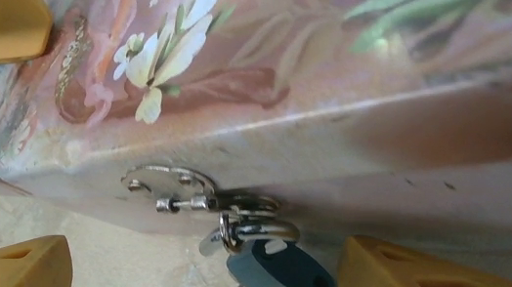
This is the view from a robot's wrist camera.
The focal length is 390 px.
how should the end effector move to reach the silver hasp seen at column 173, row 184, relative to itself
Left 0.6 cm, then up 2.7 cm, then back 0.8 cm

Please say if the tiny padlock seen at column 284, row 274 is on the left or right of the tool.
Right

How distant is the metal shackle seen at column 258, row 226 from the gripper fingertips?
1.9 cm

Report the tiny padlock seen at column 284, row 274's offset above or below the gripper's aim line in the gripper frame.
Down 1.3 cm

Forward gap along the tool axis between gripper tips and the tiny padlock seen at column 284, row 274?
0.5 cm

